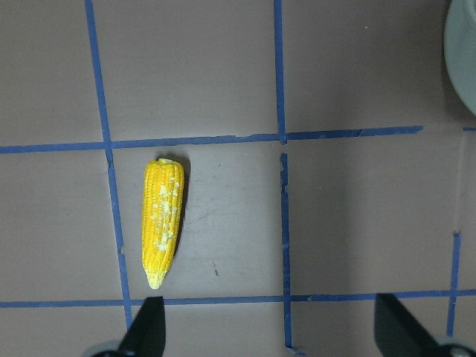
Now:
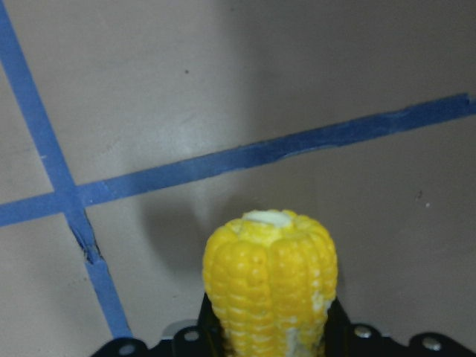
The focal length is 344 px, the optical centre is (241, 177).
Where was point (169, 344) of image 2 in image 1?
on the gripper
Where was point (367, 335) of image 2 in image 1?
on the gripper
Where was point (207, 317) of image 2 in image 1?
on the gripper
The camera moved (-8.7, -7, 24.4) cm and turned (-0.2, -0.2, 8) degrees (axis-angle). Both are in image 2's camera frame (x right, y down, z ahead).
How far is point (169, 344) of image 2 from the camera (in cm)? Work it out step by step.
In image 1: it moves with the camera, so can't triangulate
Depth ≈ 11.2 cm
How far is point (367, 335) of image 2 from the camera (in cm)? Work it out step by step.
In image 1: it moves with the camera, so can't triangulate
Depth ≈ 11.0 cm
